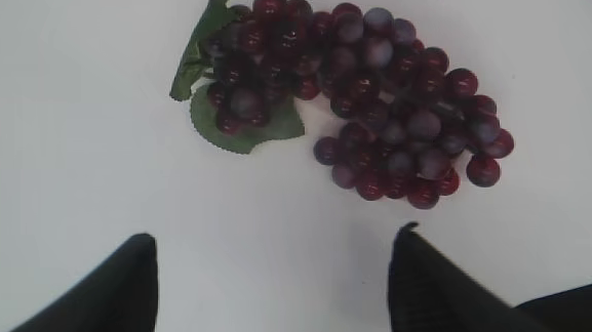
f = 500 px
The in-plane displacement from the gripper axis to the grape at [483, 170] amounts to 0.122 m to the right and 0.049 m down.
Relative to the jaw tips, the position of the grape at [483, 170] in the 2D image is higher.
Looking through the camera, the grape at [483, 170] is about 0.289 m away.
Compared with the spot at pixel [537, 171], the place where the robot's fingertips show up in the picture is lower.
